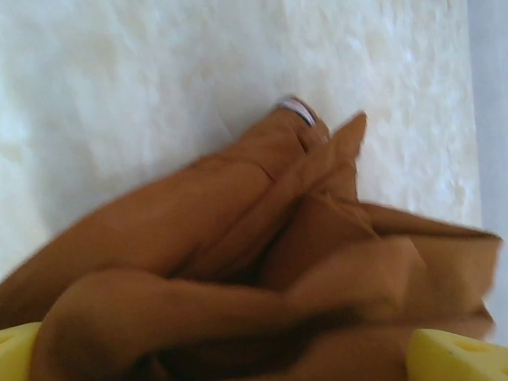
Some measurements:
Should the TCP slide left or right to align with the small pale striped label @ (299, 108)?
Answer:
right
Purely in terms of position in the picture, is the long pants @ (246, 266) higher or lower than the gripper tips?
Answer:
higher
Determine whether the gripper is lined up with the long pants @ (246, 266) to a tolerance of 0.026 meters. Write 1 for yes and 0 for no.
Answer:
0
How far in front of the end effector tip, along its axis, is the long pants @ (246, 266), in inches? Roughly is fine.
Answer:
about 4 inches
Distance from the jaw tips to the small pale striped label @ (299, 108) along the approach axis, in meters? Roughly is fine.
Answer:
about 0.20 meters
